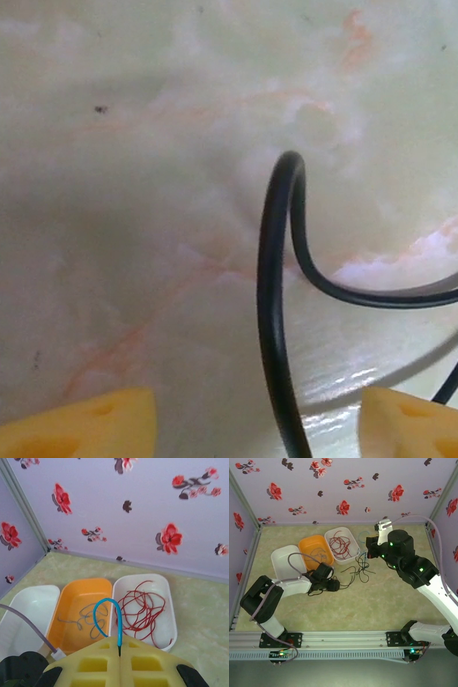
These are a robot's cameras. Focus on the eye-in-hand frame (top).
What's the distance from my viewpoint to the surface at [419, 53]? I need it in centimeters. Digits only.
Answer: 11.8
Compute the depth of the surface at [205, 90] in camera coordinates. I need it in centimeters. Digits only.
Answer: 10.2
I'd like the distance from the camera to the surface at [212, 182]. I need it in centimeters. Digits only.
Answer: 10.2
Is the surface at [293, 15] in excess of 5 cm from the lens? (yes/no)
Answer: Yes
